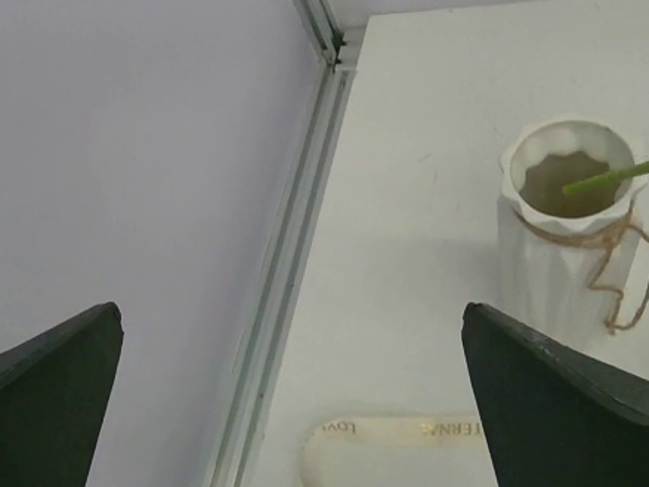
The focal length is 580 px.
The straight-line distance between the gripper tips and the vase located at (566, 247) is 210mm.
